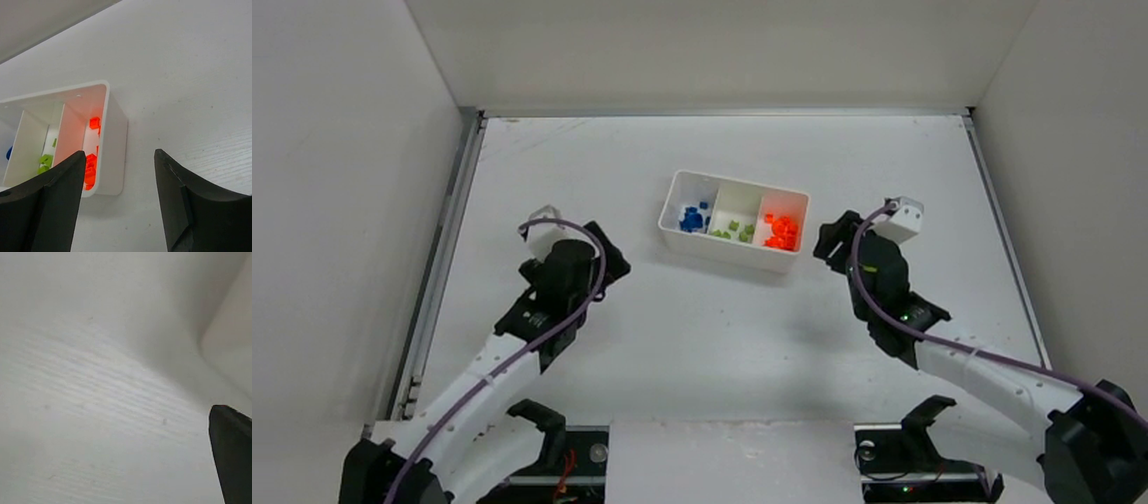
Q1. Between the surface at (x=23, y=270) and the surface at (x=221, y=410), which is nearer the lens?
1. the surface at (x=221, y=410)
2. the surface at (x=23, y=270)
A1. 1

Q2. Estimate the distance between the camera and the surface at (x=158, y=437).
1. 12 inches
2. 7 inches
A2. 1

Q3. the depth at the surface at (x=48, y=380)?
1. 6 inches
2. 17 inches
3. 29 inches
4. 10 inches
A3. 4

Q4. What's the depth to the surface at (x=240, y=350)?
1. 19 inches
2. 11 inches
A4. 2

